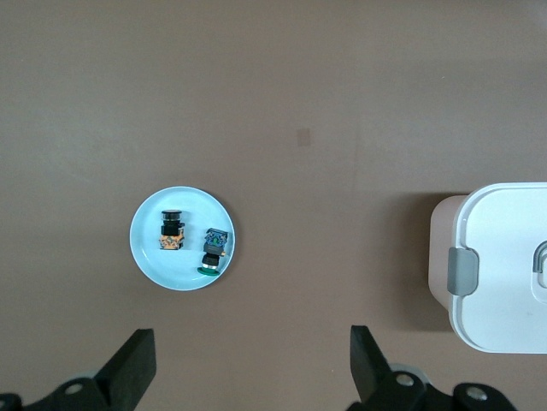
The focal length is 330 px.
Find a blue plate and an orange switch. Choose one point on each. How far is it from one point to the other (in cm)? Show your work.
Blue plate: pixel (149, 253), depth ≈ 59.7 cm
Orange switch: pixel (171, 231), depth ≈ 56.3 cm
Difference across the image ≈ 6.4 cm
Depth difference = 59.7 − 56.3 = 3.4 cm
Straight-line distance = √(difference across the image² + depth difference²) = √(6.4² + 3.4²) = 7.2 cm
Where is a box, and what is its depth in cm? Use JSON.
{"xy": [497, 274], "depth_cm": 44.3}
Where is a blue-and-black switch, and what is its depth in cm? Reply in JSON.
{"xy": [214, 249], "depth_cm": 56.8}
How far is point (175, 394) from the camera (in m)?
0.621
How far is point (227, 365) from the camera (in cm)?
61.5
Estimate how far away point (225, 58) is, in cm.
56.9
